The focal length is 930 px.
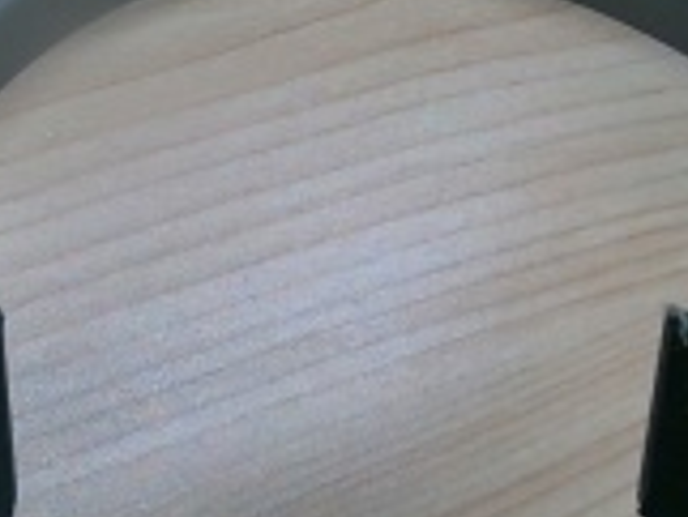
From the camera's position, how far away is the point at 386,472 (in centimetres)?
13.6

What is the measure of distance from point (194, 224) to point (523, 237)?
0.192 feet

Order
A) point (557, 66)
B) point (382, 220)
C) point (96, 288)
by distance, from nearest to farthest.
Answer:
point (96, 288)
point (382, 220)
point (557, 66)

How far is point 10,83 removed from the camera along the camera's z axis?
0.16 meters

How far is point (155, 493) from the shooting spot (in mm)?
124

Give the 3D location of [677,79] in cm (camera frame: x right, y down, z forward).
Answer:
(6.8, -3.7, 20.5)

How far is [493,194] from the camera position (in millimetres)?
172

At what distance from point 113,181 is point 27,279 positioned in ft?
0.08

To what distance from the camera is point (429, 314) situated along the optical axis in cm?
15.4

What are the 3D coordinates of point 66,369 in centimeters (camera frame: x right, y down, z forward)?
(-4.1, 1.6, 13.1)

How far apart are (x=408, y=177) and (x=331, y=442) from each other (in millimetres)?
55

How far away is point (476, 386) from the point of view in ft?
0.49

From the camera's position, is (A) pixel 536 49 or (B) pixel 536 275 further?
(A) pixel 536 49

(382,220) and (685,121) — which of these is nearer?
(382,220)

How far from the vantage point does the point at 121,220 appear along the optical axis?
14.8 centimetres

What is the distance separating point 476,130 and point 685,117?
0.05 metres

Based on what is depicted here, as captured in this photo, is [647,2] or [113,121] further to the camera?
[647,2]

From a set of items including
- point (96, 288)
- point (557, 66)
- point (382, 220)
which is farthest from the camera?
point (557, 66)

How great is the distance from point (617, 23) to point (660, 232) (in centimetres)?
5.6

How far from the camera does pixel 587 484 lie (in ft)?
0.47

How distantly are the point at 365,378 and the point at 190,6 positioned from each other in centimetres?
8.3

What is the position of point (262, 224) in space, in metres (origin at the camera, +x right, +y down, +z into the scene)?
(-0.014, -0.006, 0.155)

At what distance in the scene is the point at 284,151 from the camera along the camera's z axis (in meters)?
0.17
